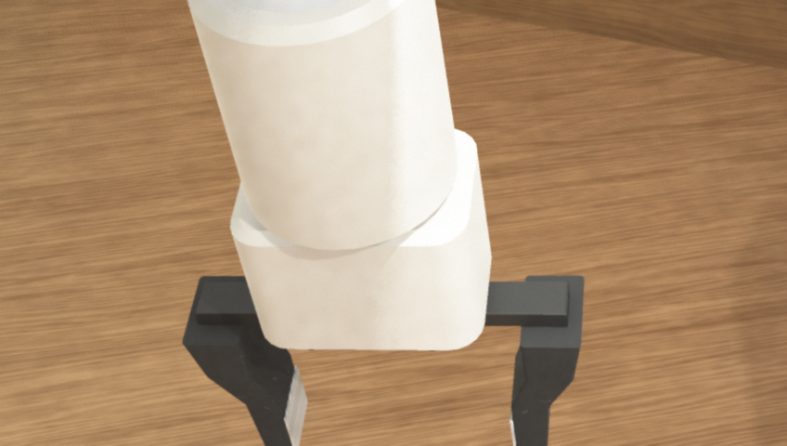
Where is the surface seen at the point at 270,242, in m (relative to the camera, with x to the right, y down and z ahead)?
(-0.031, 0.005, 0.391)

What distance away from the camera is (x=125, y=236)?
2.682 m

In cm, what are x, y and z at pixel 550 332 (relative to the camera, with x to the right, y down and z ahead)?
(4.3, 3.0, 42.4)

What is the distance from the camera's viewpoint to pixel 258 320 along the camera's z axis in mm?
438

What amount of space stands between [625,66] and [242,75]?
3051 mm

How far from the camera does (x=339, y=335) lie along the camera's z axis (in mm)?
414

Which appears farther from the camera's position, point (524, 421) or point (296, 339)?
point (524, 421)

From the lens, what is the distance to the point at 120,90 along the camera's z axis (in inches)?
128.37

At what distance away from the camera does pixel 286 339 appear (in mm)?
418

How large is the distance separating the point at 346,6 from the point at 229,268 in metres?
2.262

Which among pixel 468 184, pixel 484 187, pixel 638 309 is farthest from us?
pixel 484 187

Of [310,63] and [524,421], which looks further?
[524,421]

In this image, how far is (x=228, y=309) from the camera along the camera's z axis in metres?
0.438

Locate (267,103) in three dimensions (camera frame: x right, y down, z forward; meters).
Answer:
(-0.028, -0.027, 0.347)

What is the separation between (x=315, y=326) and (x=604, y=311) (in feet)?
6.737

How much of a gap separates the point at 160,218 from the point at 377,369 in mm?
633

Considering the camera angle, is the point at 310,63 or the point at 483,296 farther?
the point at 483,296

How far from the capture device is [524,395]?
1.445 ft

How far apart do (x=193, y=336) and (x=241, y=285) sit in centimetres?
2.0

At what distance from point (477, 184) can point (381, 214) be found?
4.3 centimetres

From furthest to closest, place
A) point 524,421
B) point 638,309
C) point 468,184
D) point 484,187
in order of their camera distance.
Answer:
point 484,187 > point 638,309 > point 524,421 > point 468,184

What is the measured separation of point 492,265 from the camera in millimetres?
2569

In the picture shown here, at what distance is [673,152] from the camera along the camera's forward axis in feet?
9.654
